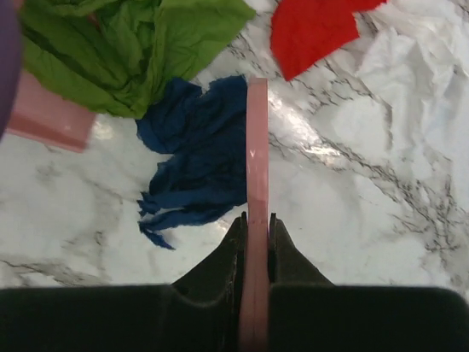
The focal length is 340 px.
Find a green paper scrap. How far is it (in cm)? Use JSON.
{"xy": [164, 26], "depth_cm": 21.0}
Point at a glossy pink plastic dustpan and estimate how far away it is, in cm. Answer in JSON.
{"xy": [49, 120], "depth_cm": 23.1}
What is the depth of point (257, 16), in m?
0.23
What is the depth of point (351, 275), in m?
0.32
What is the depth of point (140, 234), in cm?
26.8
